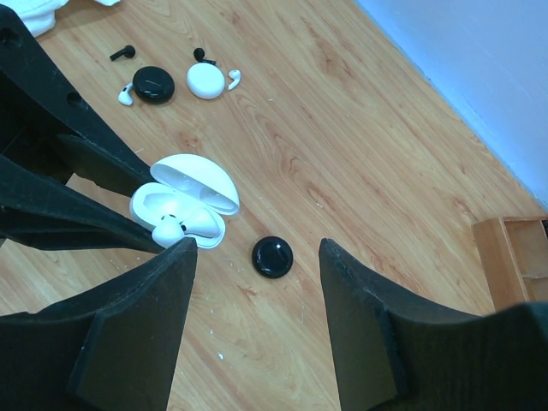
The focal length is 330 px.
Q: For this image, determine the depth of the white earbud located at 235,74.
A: Around 0.456 metres.
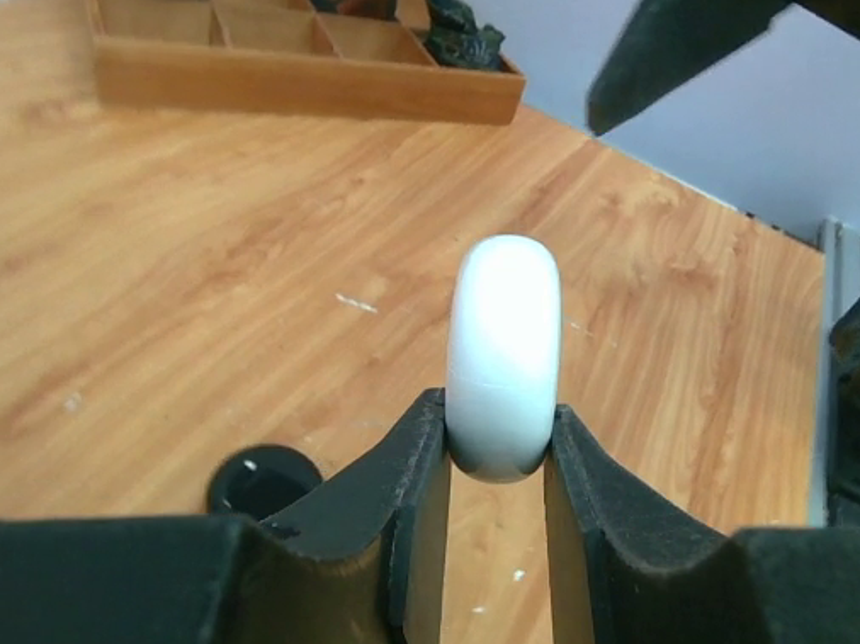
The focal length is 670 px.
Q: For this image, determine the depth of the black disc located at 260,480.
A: Around 0.280 metres.
